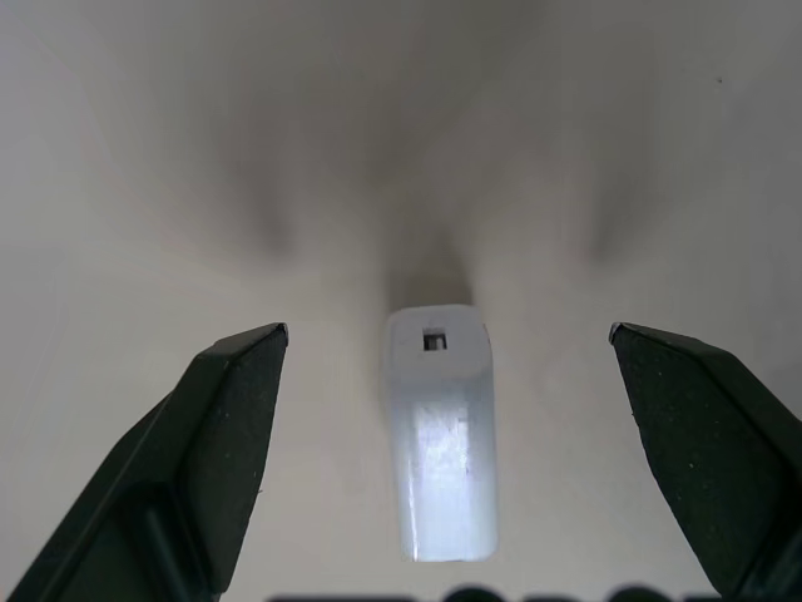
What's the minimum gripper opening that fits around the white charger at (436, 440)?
22 mm
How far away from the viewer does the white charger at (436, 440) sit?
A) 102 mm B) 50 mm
A
